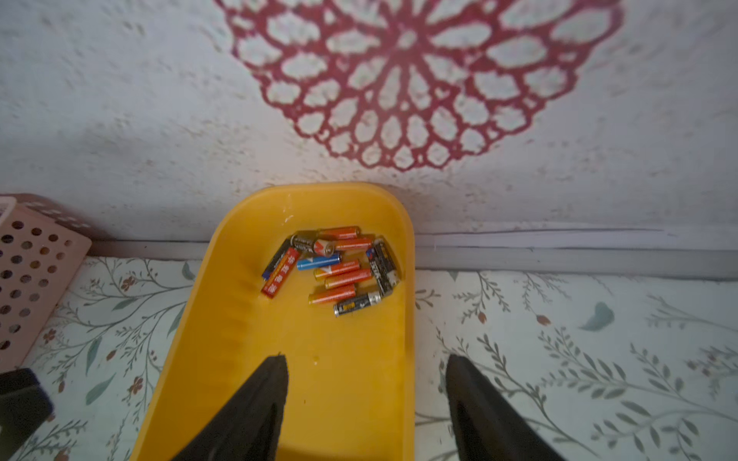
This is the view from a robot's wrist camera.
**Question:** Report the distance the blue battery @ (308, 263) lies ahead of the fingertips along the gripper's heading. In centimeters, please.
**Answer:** 14.6 cm

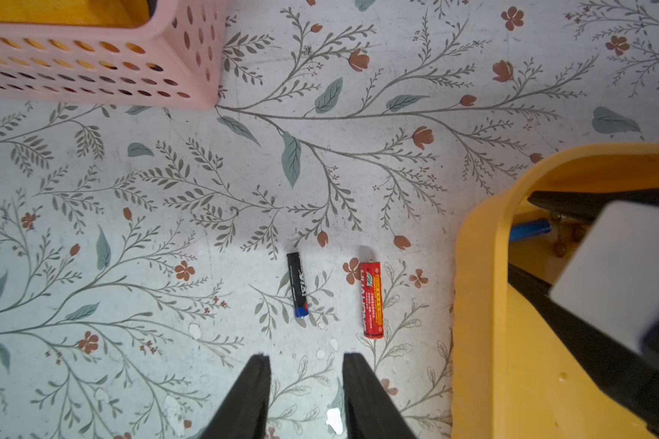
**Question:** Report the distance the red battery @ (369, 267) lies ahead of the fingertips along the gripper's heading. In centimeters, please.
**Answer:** 8.0 cm

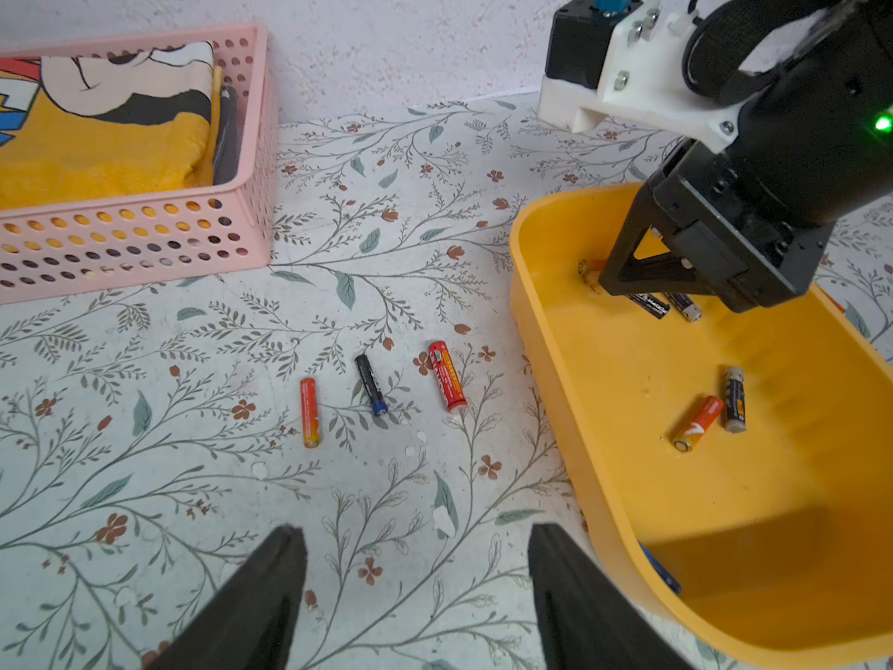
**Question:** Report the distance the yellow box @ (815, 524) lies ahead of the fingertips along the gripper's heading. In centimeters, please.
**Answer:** 7.9 cm

